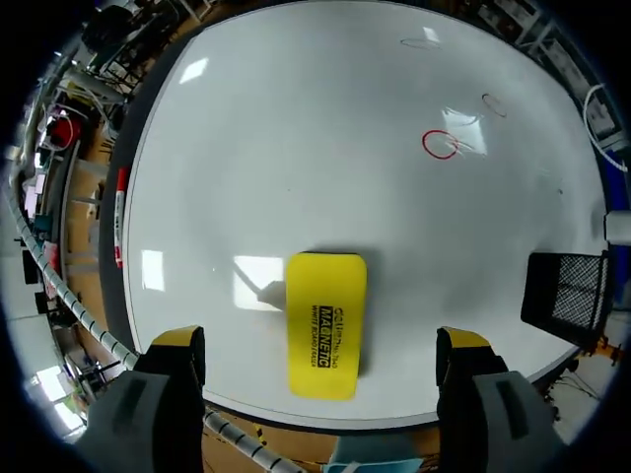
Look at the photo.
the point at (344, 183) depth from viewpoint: 149 mm
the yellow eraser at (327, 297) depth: 122 mm
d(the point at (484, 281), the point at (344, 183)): 143 mm
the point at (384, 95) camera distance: 147 mm
